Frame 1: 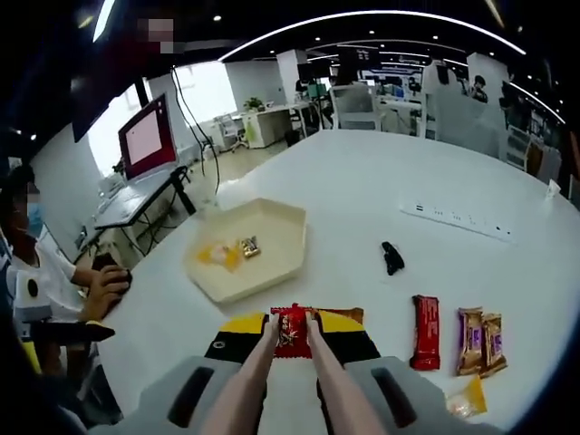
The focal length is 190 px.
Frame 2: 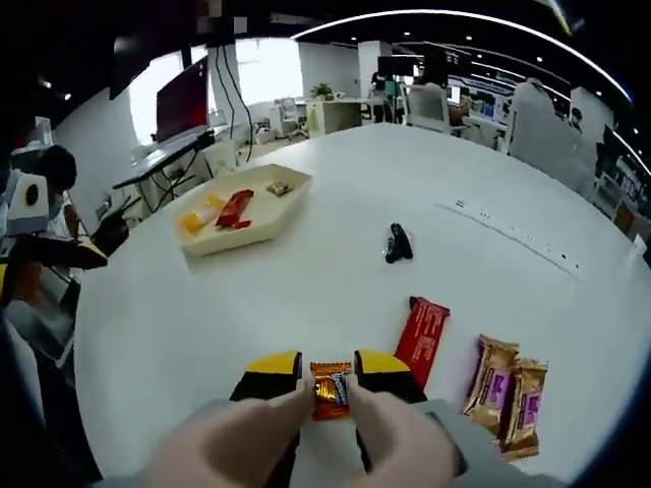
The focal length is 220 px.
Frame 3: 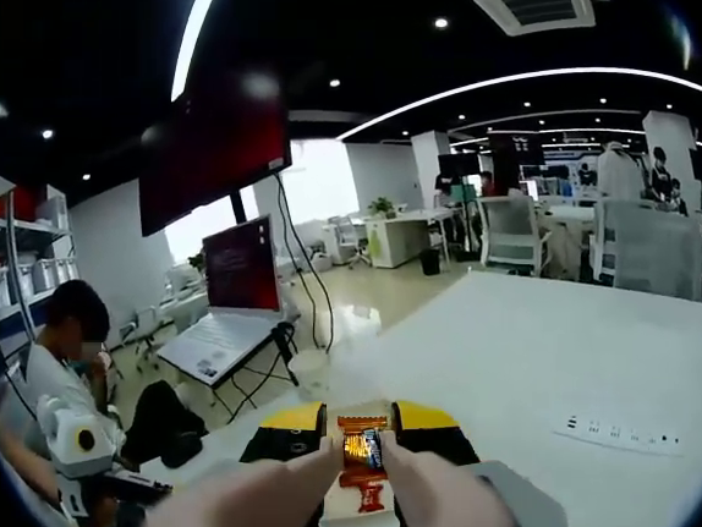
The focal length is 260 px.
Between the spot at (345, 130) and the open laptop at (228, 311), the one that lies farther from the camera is the spot at (345, 130).
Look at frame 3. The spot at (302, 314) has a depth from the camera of 289.4 cm.
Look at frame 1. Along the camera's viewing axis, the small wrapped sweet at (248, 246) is 29.9 cm out.
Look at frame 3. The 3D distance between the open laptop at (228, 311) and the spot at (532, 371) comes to 76.9 cm.
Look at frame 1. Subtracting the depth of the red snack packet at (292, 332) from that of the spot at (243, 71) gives 399.2 cm.
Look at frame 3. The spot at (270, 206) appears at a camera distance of 459.2 cm.
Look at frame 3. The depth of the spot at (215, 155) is 44.8 cm.
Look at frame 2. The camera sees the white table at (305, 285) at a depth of 19.0 cm.
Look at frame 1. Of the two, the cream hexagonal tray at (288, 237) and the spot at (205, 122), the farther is the spot at (205, 122).
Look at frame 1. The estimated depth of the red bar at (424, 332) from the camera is 14.3 cm.
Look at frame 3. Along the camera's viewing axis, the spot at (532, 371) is 36.1 cm out.
